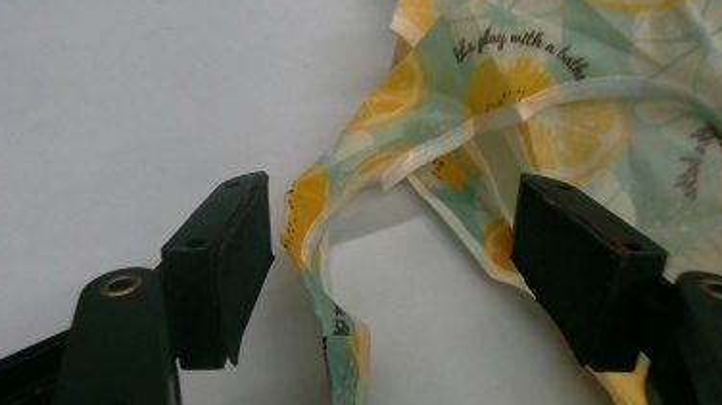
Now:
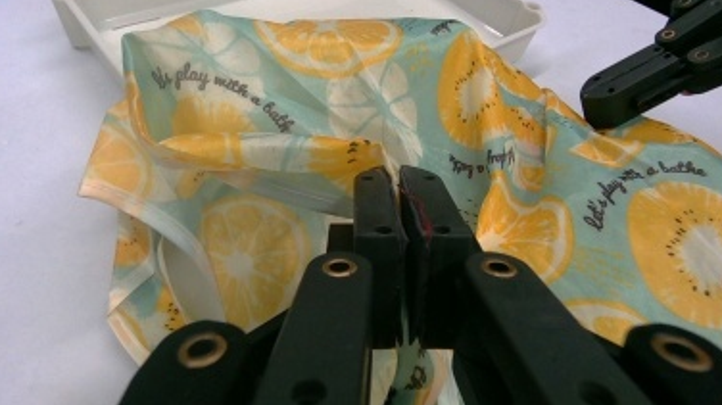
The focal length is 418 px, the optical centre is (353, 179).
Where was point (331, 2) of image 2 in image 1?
out of view
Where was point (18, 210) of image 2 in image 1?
[310, 67]
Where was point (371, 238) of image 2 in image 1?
on the gripper
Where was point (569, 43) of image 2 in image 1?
out of view
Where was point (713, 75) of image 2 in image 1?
moved
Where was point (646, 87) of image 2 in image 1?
out of view
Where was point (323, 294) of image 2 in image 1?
on the gripper
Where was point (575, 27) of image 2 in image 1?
out of view
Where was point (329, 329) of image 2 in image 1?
on the gripper
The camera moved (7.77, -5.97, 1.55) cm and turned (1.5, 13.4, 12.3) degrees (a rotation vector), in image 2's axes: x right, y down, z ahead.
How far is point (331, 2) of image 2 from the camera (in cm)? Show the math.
Same point in image 1: out of view, so can't triangulate
Depth by eye: about 37.8 cm
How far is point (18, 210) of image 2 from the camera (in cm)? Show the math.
Same point in image 1: (310, 67)
Lens distortion: small
Corrected for the turn = (310, 67) rotated by (-1.5, -13.4, -12.3) degrees = (185, 95)
Disparity in x = 185 - 18 = 167 px
Pixels from centre = 185 - 353 = -168 px
Depth = (focal length * move right - pixels from centre * move ahead) / disparity = (418 * 7.77 - (-168) * 1.55) / 167 = (3247.86 - (-260.4)) / 167 = 3508.26 / 167 = 21.0 cm
